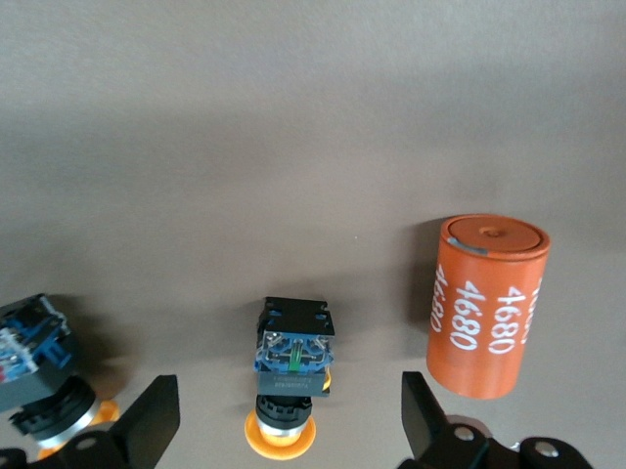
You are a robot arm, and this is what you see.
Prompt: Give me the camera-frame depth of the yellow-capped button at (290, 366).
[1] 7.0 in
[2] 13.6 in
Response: 1

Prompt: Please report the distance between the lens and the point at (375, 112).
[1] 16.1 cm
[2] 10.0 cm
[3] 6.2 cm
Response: 1

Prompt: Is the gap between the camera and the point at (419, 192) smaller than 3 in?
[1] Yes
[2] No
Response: 2

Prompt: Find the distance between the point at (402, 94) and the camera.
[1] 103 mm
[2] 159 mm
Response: 2

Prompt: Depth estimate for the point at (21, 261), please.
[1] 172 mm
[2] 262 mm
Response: 1

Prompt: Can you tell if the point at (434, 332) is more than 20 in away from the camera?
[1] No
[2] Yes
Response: 1

